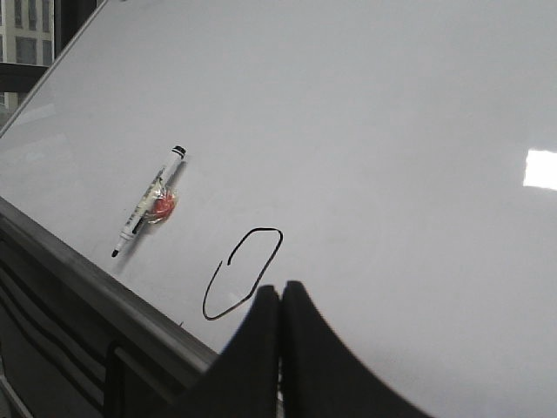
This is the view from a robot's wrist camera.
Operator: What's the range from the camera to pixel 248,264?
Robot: 15.3 inches
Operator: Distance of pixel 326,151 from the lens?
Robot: 16.0 inches
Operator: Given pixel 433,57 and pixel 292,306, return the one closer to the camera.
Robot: pixel 292,306
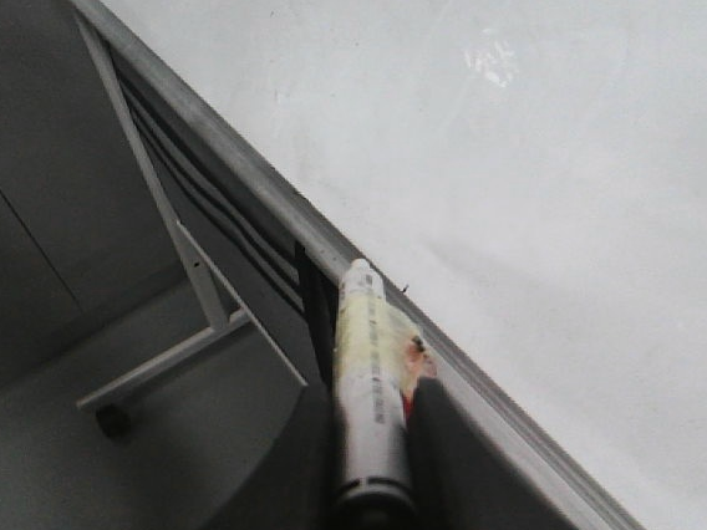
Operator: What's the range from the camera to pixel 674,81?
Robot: 7.8 inches
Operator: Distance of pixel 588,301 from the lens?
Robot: 8.5 inches
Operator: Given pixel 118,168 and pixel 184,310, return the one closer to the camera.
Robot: pixel 118,168
